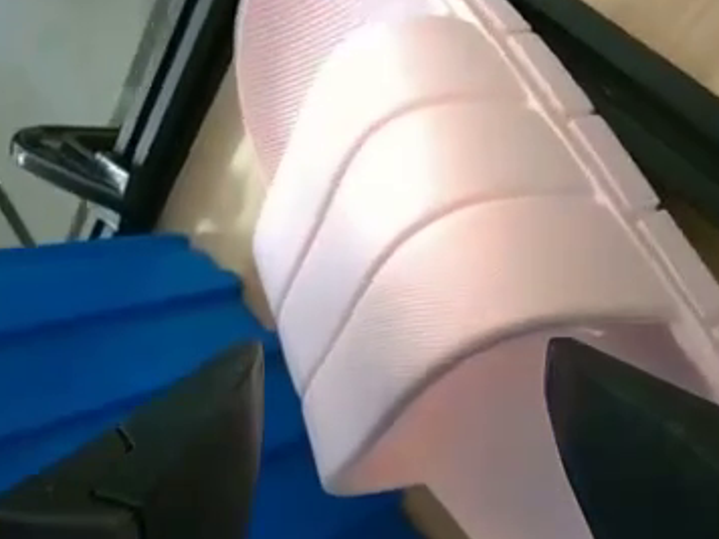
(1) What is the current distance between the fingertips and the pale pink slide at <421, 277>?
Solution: The pale pink slide at <421, 277> is 17 millimeters away.
